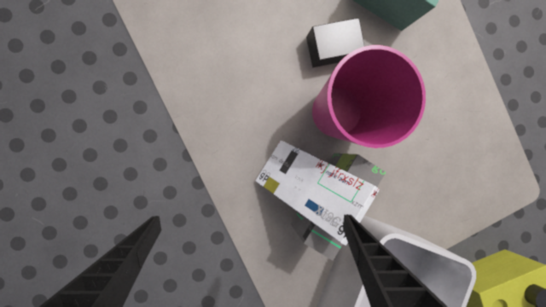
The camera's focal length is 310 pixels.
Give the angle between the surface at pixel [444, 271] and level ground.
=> 90°
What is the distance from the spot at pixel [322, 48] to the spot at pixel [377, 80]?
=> 2.7 inches
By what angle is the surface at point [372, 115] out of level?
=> 83°
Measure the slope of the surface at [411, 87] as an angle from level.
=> 83°
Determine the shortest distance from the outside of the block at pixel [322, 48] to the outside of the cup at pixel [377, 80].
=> 0.9 inches
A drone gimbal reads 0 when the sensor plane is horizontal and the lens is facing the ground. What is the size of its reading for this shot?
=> 6°
